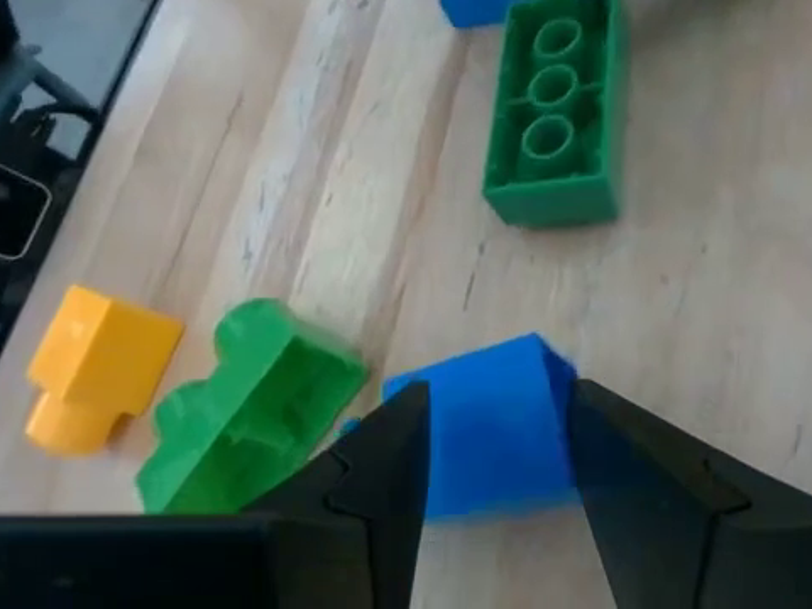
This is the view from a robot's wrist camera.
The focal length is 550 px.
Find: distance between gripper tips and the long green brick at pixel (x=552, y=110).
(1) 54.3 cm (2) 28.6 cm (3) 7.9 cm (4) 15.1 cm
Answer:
(3) 7.9 cm
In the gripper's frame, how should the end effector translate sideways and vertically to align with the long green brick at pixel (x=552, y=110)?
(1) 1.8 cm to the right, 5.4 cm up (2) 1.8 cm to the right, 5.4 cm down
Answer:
(1) 1.8 cm to the right, 5.4 cm up
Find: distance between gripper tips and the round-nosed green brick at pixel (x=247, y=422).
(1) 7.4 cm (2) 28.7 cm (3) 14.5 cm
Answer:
(1) 7.4 cm
